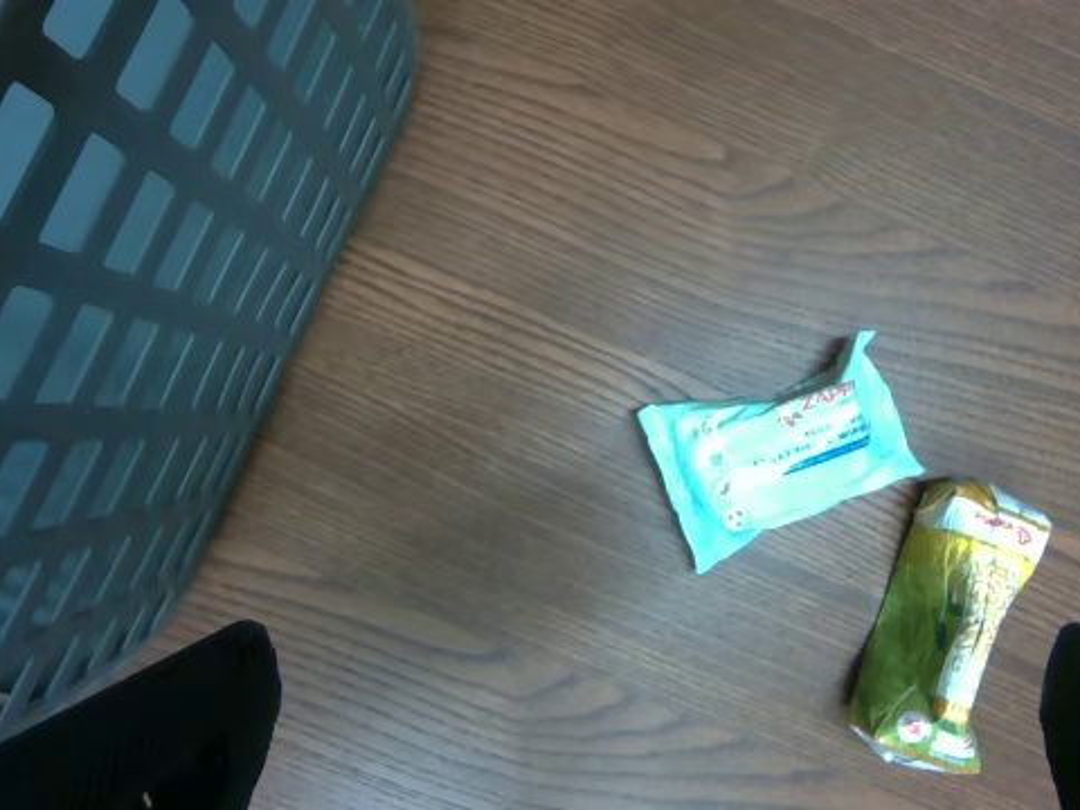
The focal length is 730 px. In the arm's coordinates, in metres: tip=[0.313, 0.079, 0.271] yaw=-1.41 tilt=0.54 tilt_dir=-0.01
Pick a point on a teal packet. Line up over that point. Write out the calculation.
Teal packet: pixel (763, 460)
Where the gripper would land: (589, 515)
Offset right in the image ~ 0.081 m
Offset up in the image ~ 0.029 m
Image right, in the arm's axes = (cos(yaw), sin(yaw)) = (cos(-1.41), sin(-1.41)) = (0.160, -0.987)
Image up, in the arm's axes = (-sin(yaw), cos(yaw)) = (0.987, 0.160)
Move = offset right * image right + offset up * image up = 0.081 * (0.160, -0.987) + 0.029 * (0.987, 0.160) = (0.042, -0.075) m
Goal = tip + move = (0.313, 0.079) + (0.042, -0.075) = (0.355, 0.004) m
Length of the move = sqrt(0.042**2 + (-0.075)**2) = 0.086 m
Lined up before the move (within 0.02 m)? 0.086 >= 0.02, so no
